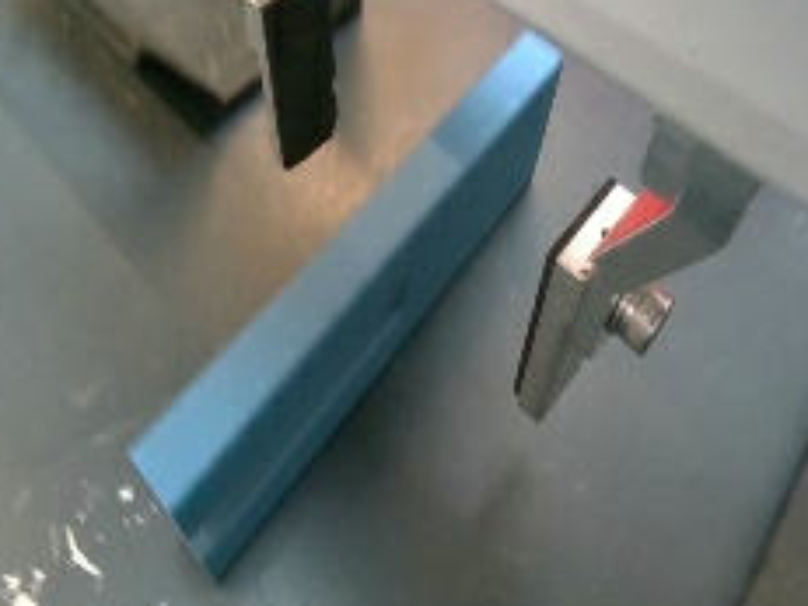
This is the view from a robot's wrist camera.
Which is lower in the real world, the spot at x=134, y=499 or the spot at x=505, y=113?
the spot at x=134, y=499

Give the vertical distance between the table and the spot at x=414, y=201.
approximately 0.040m

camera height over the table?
approximately 0.143m

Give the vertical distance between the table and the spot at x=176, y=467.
approximately 0.040m

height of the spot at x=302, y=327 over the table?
approximately 0.040m

